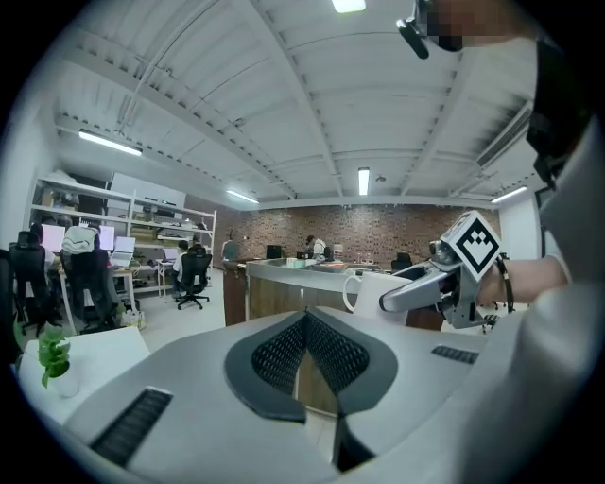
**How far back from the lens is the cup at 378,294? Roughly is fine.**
~0.2 m

